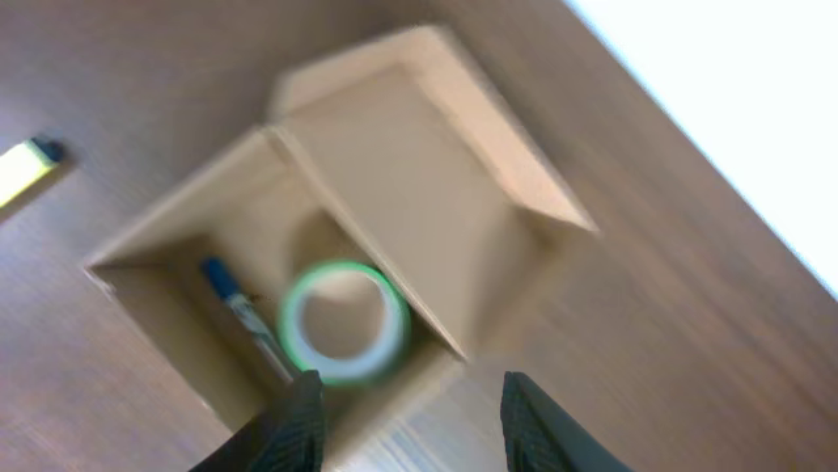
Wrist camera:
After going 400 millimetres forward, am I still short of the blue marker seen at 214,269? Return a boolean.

false

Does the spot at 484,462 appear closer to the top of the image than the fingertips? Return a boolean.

false

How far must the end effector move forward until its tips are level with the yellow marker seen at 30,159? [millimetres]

244 millimetres

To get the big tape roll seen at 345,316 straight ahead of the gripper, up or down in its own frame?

down

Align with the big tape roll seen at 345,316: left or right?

left

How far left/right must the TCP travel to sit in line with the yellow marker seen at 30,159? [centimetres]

29.7 centimetres to the left

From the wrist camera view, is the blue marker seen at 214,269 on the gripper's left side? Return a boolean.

true

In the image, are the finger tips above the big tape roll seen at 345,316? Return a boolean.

false

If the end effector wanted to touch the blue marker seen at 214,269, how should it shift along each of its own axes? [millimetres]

164 millimetres to the left, 97 millimetres down, 227 millimetres forward

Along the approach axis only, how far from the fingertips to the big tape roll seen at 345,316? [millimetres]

228 millimetres

